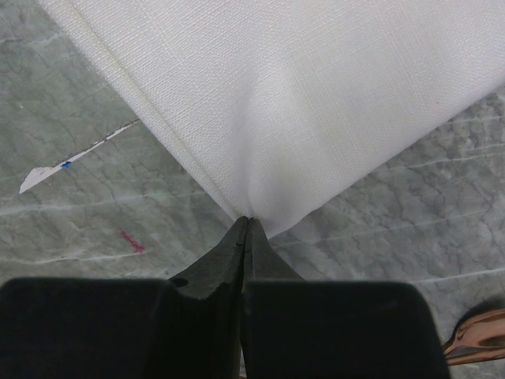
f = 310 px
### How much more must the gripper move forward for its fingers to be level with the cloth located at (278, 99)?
About 2.7 centimetres along the axis.

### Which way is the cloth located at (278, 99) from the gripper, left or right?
Going by the photo, right.

